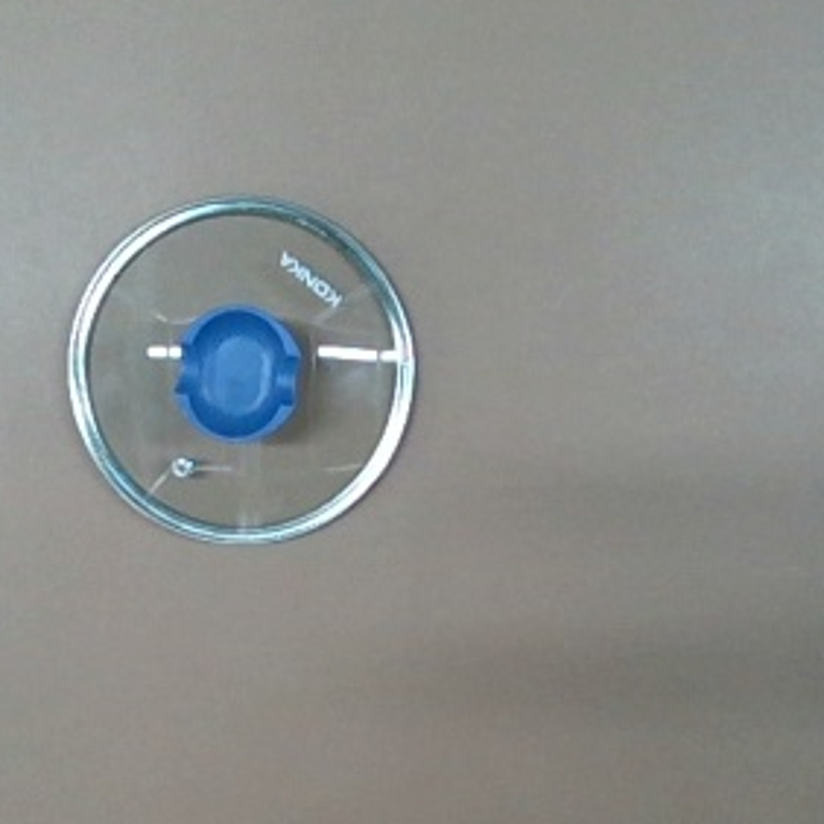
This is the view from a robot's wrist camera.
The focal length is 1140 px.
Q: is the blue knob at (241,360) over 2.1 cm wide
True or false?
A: true
